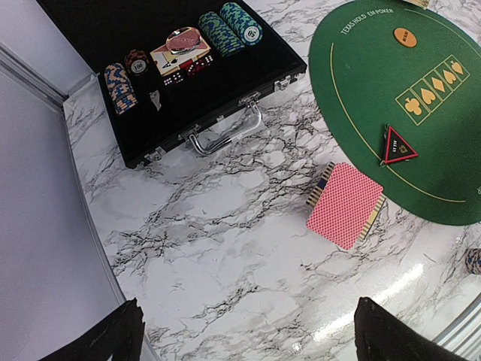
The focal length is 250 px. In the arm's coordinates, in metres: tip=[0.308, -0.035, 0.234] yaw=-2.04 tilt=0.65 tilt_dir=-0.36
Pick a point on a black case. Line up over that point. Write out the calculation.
Black case: pixel (104, 29)
Where the gripper would land: (263, 265)
Gap right in the picture ≈ -0.230 m
Gap up in the picture ≈ 0.342 m
Picture right, in the arm's axes = (cos(yaw), sin(yaw)) = (cos(-2.04), sin(-2.04)) = (-0.452, -0.892)
Picture up, in the arm's axes = (-sin(yaw), cos(yaw)) = (0.892, -0.452)
Move = gap right × picture right + gap up × picture up = -0.230 × (-0.452, -0.892) + 0.342 × (0.892, -0.452) = (0.409, 0.051) m
Target = tip + move = (0.308, -0.035) + (0.409, 0.051) = (0.717, 0.016) m
Distance to move = √(0.409² + 0.051²) = 0.412 m
Lined up before the move (within 0.02 m)? 0.412 ≥ 0.02, so no
